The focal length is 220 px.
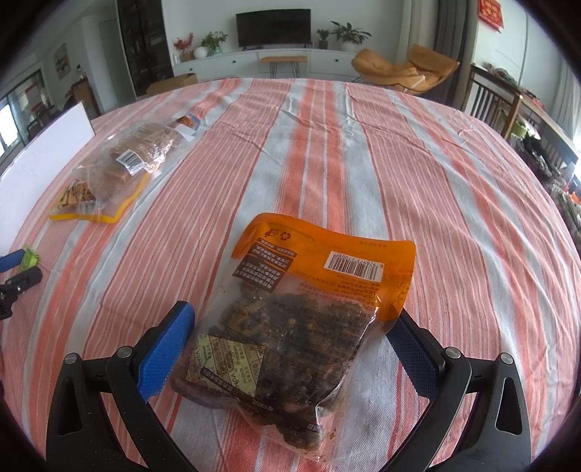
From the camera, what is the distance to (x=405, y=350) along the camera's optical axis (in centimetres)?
7.9

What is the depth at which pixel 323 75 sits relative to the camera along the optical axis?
2.013 meters

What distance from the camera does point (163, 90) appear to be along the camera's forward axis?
6.487ft

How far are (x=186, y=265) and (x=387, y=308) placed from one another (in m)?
0.118

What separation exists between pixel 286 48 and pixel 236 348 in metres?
2.818

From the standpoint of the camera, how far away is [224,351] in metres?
0.083

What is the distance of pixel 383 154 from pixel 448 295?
15.0cm

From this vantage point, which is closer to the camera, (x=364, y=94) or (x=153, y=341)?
(x=153, y=341)

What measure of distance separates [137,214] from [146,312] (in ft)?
0.308

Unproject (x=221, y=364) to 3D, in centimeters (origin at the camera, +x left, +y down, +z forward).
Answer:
(2.8, 5.2, 8.0)

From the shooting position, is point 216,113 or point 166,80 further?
point 166,80

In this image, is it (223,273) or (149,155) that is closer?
(223,273)

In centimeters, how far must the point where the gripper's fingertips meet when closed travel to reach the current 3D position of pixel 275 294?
3.5

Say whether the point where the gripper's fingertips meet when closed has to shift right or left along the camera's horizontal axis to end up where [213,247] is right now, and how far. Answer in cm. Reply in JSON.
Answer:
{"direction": "left", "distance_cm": 4.9}

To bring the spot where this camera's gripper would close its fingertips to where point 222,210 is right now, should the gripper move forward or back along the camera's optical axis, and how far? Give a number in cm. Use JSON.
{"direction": "forward", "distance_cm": 2.9}

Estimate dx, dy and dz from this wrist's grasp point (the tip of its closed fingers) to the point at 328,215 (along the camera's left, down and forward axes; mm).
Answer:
(-27, -53, 23)

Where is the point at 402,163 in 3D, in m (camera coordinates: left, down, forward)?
(-0.114, -0.077, 0.193)

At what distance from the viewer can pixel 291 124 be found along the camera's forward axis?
0.788 feet

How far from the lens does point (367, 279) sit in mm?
97

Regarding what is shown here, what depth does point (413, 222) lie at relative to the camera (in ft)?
0.487

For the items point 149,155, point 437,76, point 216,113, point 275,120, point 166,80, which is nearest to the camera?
point 149,155

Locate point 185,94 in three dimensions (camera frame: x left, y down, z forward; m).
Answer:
(0.231, -0.325, 0.384)

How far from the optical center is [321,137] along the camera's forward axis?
220 millimetres

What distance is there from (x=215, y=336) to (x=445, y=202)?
7.93 inches

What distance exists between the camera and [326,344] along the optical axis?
0.081m

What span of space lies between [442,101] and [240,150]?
2.499 meters

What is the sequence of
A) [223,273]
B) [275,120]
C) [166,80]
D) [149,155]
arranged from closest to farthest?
[223,273], [149,155], [275,120], [166,80]
